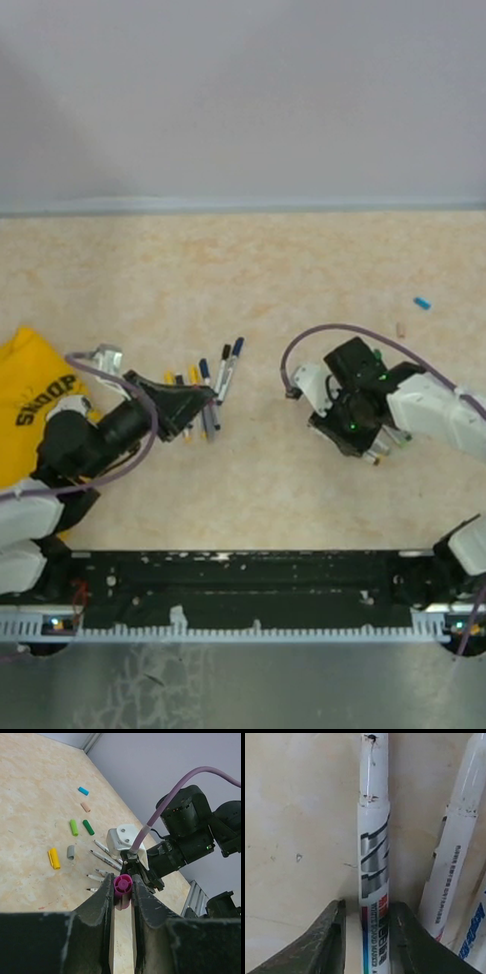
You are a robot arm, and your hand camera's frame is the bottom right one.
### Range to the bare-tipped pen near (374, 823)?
~12.3 cm

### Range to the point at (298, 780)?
~12.7 cm

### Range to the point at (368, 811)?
~12.2 cm

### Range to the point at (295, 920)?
~15.5 cm

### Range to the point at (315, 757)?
~12.3 cm

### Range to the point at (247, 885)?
~14.8 cm

